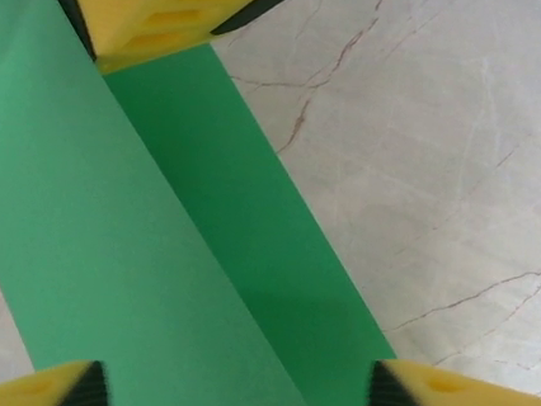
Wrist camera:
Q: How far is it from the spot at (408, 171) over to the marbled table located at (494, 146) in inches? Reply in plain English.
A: That's roughly 0.8 in.
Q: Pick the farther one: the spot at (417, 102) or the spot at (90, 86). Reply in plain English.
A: Probably the spot at (417, 102).
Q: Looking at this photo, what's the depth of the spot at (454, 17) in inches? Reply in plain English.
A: The camera is 5.1 in from the spot at (454, 17).
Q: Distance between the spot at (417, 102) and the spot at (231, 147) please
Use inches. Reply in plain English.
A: Approximately 2.0 in.
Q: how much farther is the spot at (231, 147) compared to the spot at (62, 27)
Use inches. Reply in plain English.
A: 1.1 in behind.
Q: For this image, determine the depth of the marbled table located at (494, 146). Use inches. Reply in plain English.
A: The camera is 4.9 in from the marbled table located at (494, 146).
